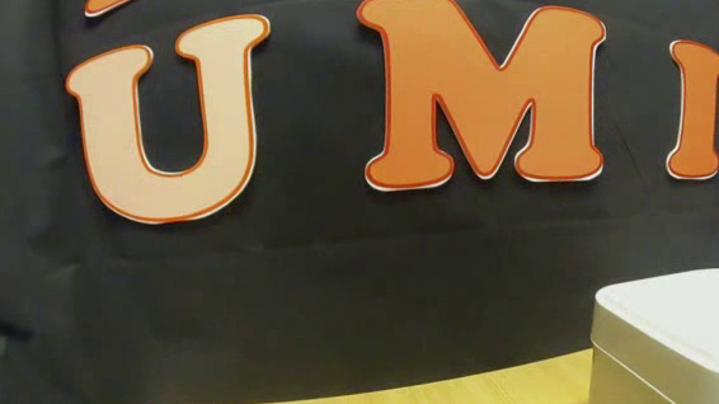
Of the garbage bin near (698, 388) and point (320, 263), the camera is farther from point (320, 263).
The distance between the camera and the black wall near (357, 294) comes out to 22 in.
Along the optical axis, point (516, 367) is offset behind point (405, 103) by 4 in.
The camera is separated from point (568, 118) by 21 in.
